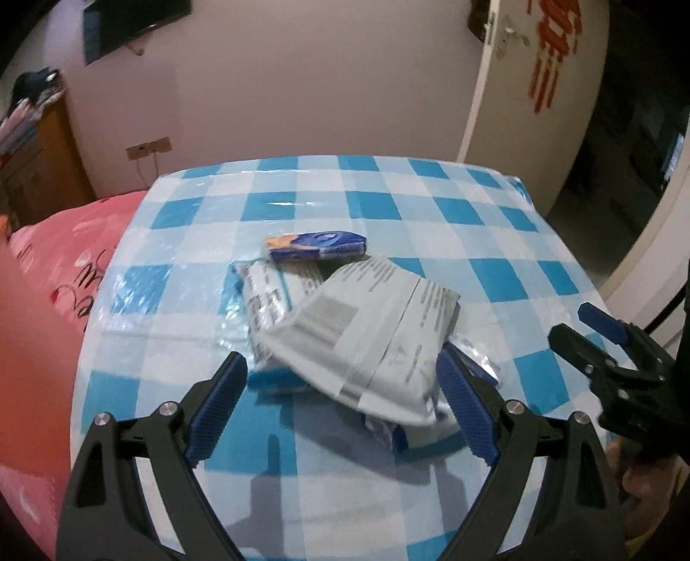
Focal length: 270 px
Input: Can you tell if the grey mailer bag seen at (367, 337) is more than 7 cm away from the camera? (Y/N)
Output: Y
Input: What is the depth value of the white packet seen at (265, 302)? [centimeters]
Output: The white packet seen at (265, 302) sits 15.8 cm from the camera.
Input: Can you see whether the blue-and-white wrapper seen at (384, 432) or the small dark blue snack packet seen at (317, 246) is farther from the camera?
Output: Checking the blue-and-white wrapper seen at (384, 432) against the small dark blue snack packet seen at (317, 246), the farther from the camera turns out to be the small dark blue snack packet.
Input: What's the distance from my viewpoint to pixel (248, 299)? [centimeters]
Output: The camera sees pixel (248, 299) at a depth of 16.5 cm.
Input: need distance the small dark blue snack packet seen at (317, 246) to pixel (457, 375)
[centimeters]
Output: The segment joining the small dark blue snack packet seen at (317, 246) and pixel (457, 375) has a length of 13.6 cm.
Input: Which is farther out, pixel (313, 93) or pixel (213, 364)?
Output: Given pixel (313, 93) and pixel (213, 364), the farther one from the lens is pixel (313, 93).
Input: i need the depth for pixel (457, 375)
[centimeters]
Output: The camera depth at pixel (457, 375) is 8.8 cm.
